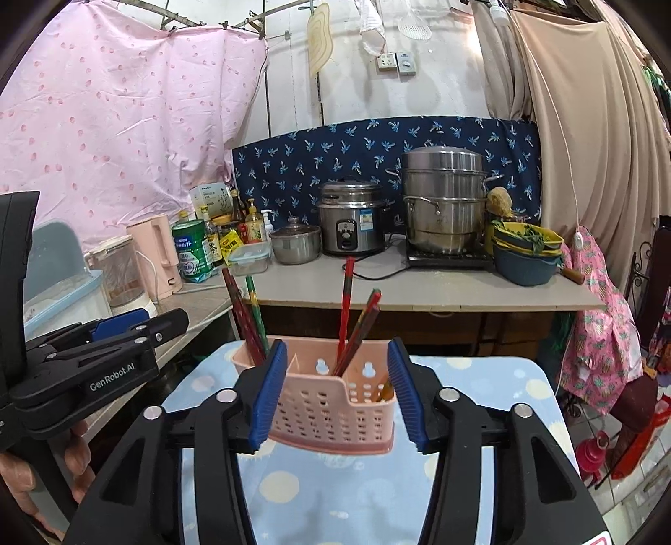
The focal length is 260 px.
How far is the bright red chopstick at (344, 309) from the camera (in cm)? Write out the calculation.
Physical span: about 11.4 cm
Endpoints: (340, 356), (350, 256)
Span in the image = sqrt((350 - 340)^2 + (356 - 256)^2) = 100 px
Depth = focal length * physical span / span in the image = 260 * 11.4 / 100 = 29.6 cm
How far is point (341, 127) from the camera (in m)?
0.976
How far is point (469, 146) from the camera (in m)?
0.879
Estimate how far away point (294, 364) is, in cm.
31.2
